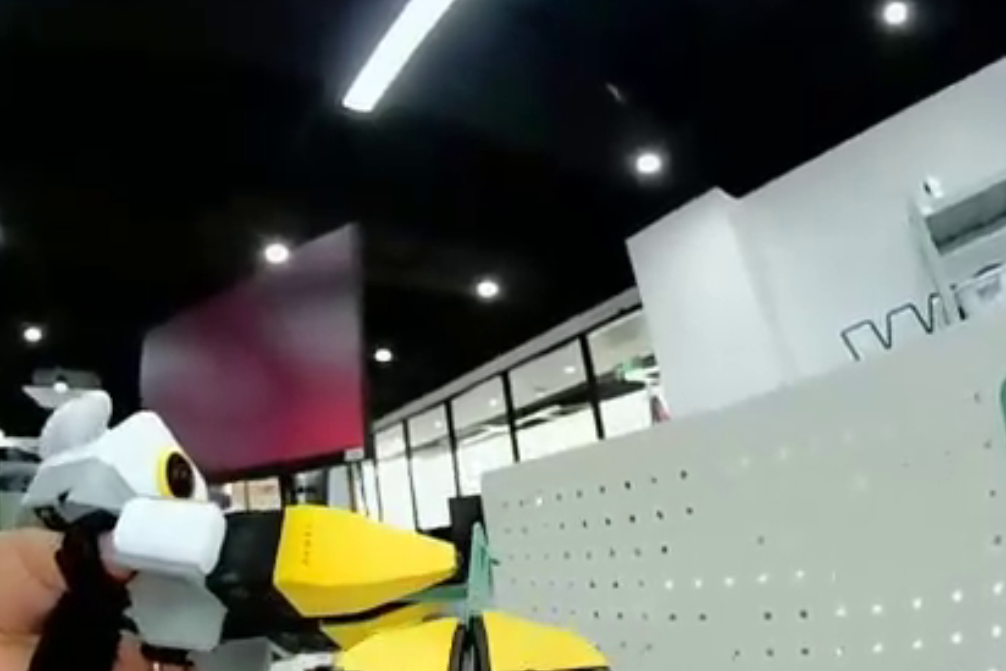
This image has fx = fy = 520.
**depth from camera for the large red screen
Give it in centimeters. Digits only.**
76.7

